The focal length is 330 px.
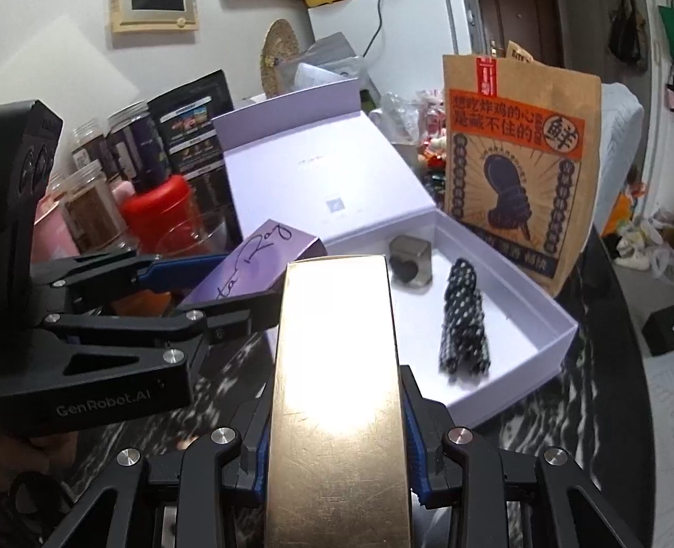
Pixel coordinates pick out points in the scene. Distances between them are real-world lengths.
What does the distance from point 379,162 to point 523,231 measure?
20.3 centimetres

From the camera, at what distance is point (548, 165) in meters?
0.235

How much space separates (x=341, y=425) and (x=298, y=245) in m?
0.102

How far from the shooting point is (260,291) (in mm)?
151

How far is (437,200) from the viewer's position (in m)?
0.508

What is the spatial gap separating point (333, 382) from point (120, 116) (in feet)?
1.340

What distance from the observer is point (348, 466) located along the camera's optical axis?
0.073 metres

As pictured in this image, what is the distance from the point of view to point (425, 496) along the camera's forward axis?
6.4cm

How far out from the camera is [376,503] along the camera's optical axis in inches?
2.57

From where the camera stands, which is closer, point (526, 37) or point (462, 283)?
point (462, 283)

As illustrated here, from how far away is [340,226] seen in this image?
35.9cm

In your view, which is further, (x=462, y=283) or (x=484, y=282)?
(x=484, y=282)

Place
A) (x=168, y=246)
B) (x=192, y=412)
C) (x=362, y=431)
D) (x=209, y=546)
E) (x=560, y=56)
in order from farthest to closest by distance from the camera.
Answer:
(x=560, y=56) > (x=168, y=246) > (x=192, y=412) > (x=362, y=431) > (x=209, y=546)

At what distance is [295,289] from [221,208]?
41.9cm

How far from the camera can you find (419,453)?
0.073m

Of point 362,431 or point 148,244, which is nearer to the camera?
point 362,431

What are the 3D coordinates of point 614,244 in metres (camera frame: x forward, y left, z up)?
(1.286, -1.493, 0.181)

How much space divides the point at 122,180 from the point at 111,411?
478 mm

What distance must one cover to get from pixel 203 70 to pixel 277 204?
544 millimetres

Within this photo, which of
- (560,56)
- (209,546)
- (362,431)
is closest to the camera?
(209,546)

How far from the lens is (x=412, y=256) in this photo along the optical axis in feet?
1.085

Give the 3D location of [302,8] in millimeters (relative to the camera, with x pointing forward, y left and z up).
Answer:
(934, 134, 1010)

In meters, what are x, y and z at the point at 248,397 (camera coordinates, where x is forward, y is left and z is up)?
(0.282, 0.084, -0.115)
